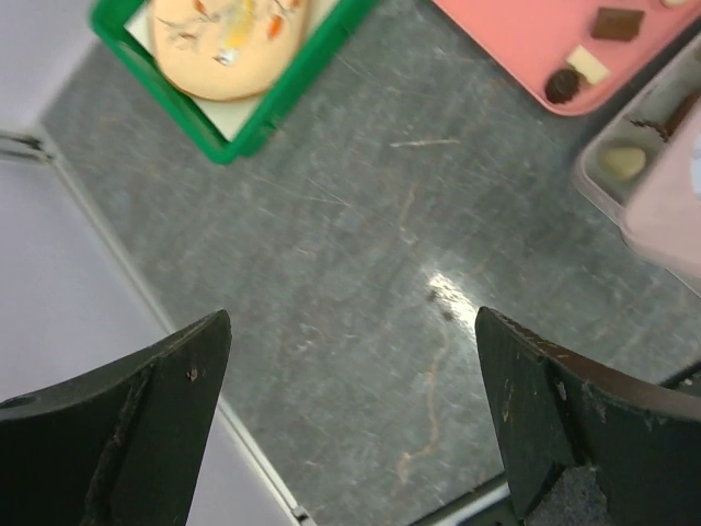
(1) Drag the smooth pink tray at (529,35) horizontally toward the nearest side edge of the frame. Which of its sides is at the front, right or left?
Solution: right
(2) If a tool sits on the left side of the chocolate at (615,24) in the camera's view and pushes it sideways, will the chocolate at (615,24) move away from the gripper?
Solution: yes
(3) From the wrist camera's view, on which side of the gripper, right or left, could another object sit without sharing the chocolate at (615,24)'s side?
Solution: left
